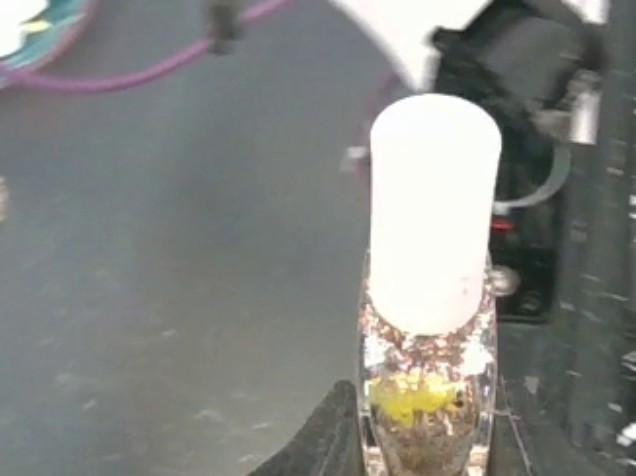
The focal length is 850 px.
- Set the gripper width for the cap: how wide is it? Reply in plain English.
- I'd estimate 0.6 in.
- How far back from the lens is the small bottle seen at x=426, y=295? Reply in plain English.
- I'd estimate 4.5 in.
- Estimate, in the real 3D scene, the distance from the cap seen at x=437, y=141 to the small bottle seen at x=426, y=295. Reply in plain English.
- About 0.9 in.
